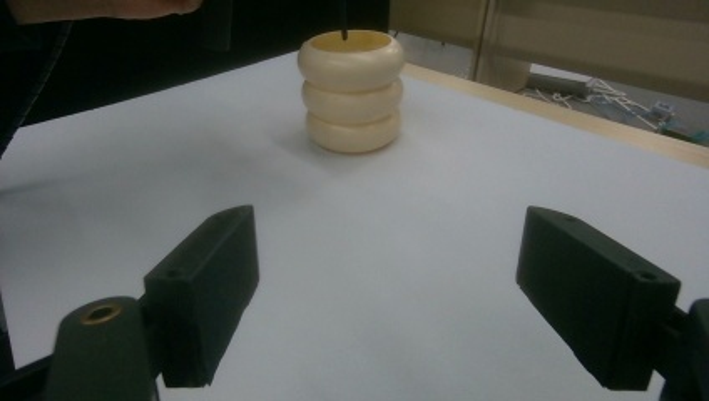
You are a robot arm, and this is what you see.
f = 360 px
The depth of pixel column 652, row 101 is 197.2cm.
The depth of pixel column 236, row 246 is 8.3cm.
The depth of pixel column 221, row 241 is 7.7cm.
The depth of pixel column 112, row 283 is 25.1cm.
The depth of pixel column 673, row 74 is 126.8cm.
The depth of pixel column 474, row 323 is 21.8cm.
